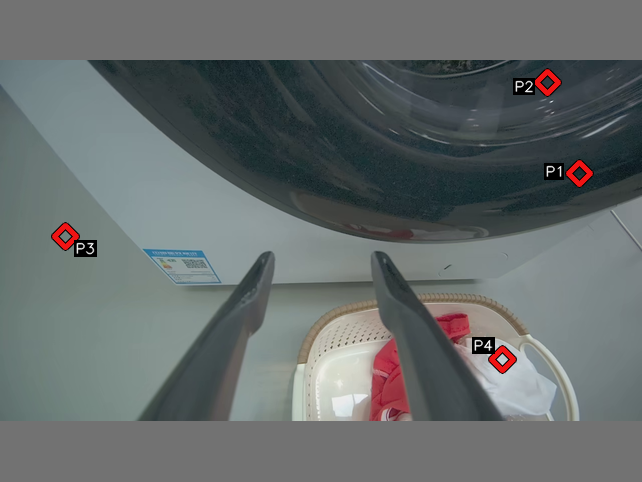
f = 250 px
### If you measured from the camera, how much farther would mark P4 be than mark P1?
100 mm

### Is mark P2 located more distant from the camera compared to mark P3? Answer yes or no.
no

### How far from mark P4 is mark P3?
701 mm

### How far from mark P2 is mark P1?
85 mm

